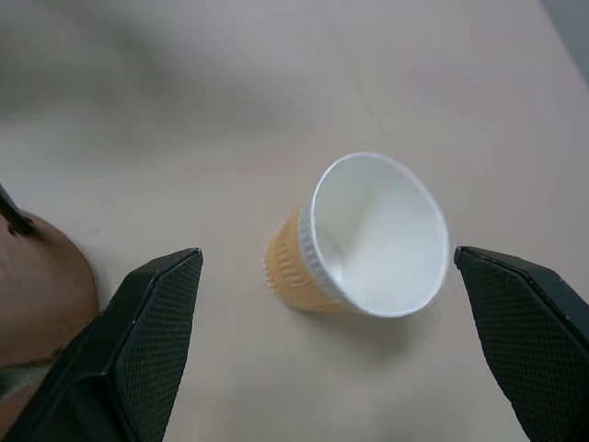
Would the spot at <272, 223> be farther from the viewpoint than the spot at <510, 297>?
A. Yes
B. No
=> A
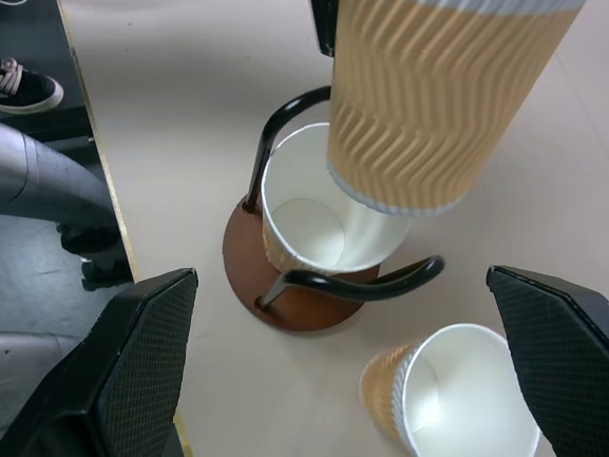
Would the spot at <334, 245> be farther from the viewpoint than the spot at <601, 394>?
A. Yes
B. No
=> A
